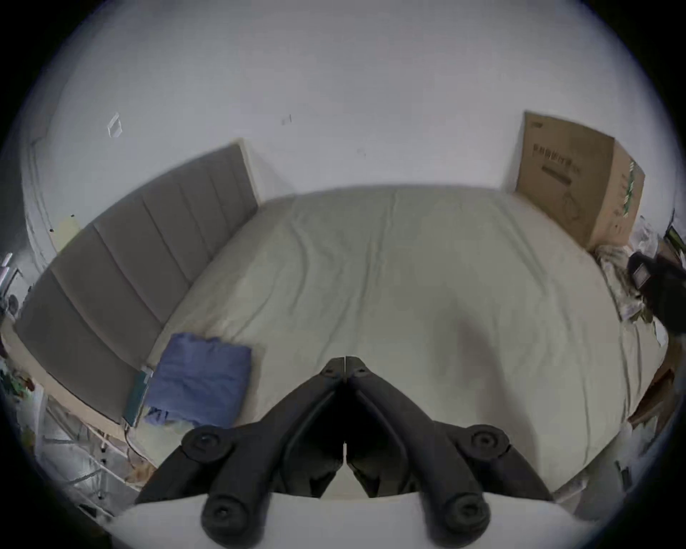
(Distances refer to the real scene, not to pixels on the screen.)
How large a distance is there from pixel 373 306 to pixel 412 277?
11.9 centimetres

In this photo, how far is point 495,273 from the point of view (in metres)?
0.41

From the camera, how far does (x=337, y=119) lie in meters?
0.76

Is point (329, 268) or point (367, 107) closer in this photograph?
point (329, 268)

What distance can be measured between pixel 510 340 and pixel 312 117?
108.0cm

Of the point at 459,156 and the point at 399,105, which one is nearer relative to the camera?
the point at 399,105

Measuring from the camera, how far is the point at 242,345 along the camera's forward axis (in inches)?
14.01

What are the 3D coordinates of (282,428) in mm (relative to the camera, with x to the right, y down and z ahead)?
(-20, 50, 53)

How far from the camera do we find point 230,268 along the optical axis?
565 mm

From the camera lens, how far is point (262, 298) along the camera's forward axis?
45.0cm

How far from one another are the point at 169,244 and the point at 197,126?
82.8 centimetres

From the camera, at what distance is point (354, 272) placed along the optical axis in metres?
0.47

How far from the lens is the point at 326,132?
2.646 feet

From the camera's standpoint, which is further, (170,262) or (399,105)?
(399,105)

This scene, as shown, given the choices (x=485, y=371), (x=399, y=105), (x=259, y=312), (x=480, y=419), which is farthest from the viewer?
(x=399, y=105)

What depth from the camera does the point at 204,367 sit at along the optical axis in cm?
29.8

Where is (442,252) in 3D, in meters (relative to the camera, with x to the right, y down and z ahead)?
(0.260, -0.061, 0.491)

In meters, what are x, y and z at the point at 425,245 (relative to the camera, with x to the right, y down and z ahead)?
(0.223, -0.081, 0.522)

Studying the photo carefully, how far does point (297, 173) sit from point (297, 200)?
161 mm

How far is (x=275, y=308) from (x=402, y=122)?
945 mm

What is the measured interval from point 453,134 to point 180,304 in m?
1.30

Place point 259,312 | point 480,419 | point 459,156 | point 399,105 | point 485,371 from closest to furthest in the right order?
point 480,419 < point 485,371 < point 259,312 < point 399,105 < point 459,156

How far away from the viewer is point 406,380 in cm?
27.6
